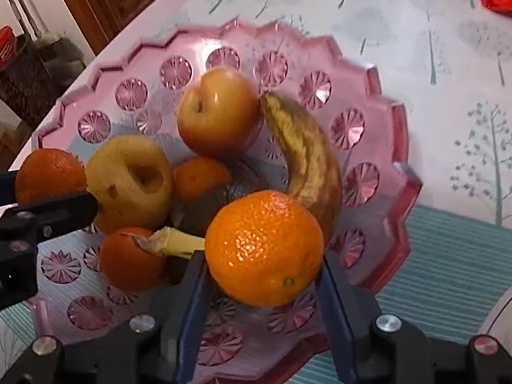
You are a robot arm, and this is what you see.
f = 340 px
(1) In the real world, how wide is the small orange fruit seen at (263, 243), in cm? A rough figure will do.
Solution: 4 centimeters
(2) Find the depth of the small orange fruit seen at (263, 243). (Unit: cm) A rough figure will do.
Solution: 10 centimeters
